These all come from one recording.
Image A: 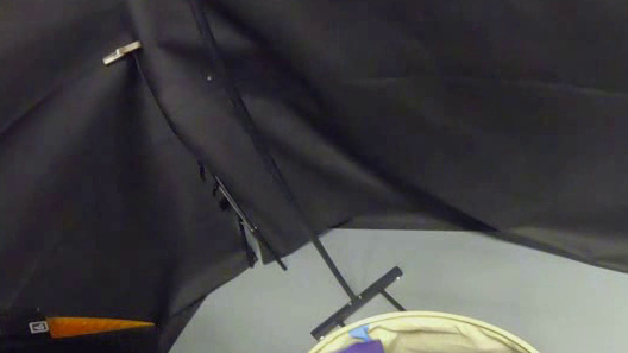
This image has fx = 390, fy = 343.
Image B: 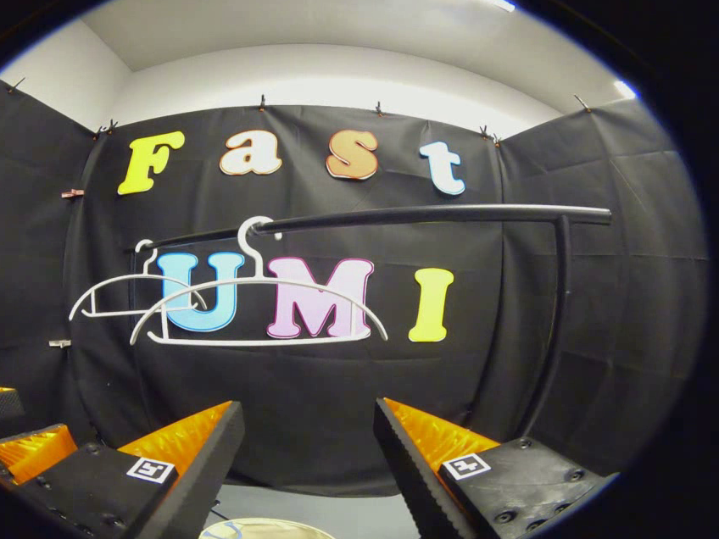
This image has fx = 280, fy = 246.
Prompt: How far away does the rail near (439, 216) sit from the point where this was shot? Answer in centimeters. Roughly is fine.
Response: 26 centimetres

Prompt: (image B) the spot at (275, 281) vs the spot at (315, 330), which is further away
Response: the spot at (315, 330)

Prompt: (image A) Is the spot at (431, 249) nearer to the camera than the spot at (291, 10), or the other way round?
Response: the spot at (291, 10)

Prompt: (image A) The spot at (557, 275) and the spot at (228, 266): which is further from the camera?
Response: the spot at (228, 266)

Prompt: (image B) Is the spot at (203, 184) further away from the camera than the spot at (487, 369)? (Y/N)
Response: N

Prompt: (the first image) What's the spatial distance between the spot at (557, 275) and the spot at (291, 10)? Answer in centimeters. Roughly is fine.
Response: 100 centimetres

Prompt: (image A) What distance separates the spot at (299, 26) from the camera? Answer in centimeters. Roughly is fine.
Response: 75 centimetres

